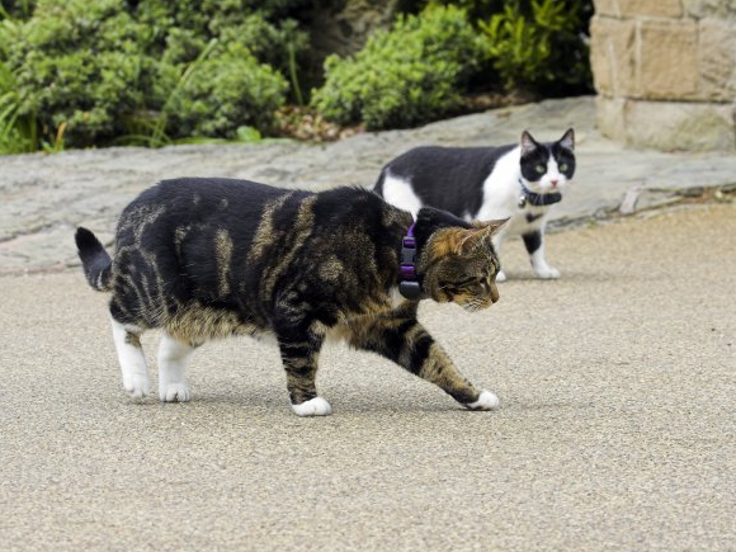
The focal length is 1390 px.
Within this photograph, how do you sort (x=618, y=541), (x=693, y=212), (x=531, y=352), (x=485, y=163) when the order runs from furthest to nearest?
(x=693, y=212) > (x=485, y=163) > (x=531, y=352) > (x=618, y=541)

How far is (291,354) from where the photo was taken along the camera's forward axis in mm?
4918

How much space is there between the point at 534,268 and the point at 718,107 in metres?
3.06

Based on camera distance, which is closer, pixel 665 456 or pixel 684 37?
pixel 665 456

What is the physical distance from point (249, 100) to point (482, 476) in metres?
7.85

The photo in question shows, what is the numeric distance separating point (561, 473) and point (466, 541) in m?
0.66

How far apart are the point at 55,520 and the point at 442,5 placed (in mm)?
9407

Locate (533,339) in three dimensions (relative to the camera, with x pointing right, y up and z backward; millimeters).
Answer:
(747, -286, -6250)

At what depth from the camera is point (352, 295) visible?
16.0 ft

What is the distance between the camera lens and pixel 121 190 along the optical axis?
962 centimetres

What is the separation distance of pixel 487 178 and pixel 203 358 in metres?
2.26

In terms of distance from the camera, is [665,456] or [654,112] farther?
[654,112]

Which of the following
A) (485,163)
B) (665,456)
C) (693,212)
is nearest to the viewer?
(665,456)

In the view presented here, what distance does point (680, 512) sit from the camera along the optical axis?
3.89m

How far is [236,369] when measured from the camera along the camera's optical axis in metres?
5.85

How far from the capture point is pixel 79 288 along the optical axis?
25.4ft

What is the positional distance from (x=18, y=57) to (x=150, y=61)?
1.08 m

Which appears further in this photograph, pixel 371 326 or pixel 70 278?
pixel 70 278

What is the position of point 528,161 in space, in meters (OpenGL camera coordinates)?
(0.86, 0.61, -7.42)

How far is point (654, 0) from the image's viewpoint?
10.1 m

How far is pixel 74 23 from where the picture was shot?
11529mm

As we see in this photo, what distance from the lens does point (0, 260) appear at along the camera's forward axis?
8.23 m

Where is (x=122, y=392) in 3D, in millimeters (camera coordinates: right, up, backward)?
(-965, -459, -5450)
